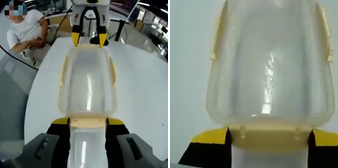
<question>Estimate the camera's range to pixel (189, 75). [centimetres]</question>
<answer>25.1 cm or so.</answer>
<question>Can you tell how far pixel (280, 155) is from the camera (centimetres)?</question>
<answer>I'd estimate 20.6 cm.</answer>
<question>What's the depth to pixel (313, 74) (centimetres)?</question>
<answer>It's about 19.5 cm away.</answer>
<question>Estimate the camera's range to pixel (336, 63). [centimetres]</question>
<answer>It's about 23.4 cm away.</answer>
<question>Tell me the distance from the viewpoint to pixel (261, 53). [centimetres]</question>
<answer>About 20.5 cm.</answer>
<question>how far away is pixel (284, 89) from the camera in this shot
[centimetres]</question>
<answer>The camera is 19.5 cm from pixel (284, 89).</answer>
